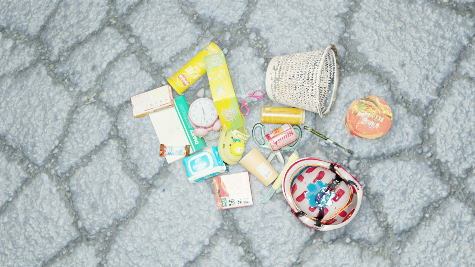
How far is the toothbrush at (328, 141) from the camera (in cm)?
115.0
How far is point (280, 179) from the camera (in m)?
1.135
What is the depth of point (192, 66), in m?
1.165
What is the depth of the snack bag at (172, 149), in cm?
117.7
